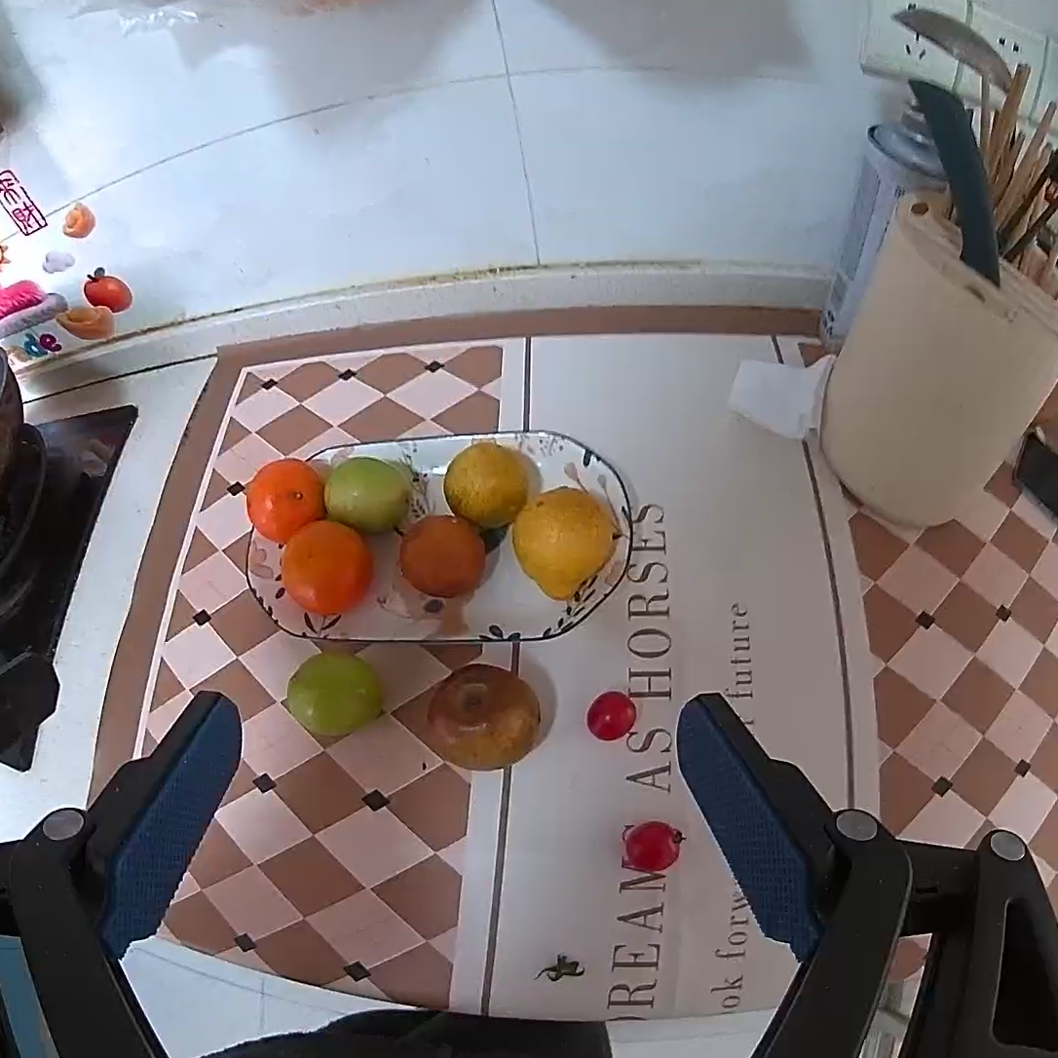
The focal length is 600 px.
The real width of the large rough-skinned yellow citrus near 560,534 is roughly 6.3 centimetres.
The distance between the lens and the large rough-skinned yellow citrus near 560,534 is 34.8 centimetres.
The z-distance from the camera to the white tissue near 782,397 is 42.2 centimetres.
The large rough-skinned yellow citrus near 560,534 lies at a distance from the white tissue near 782,397 of about 23.9 centimetres.
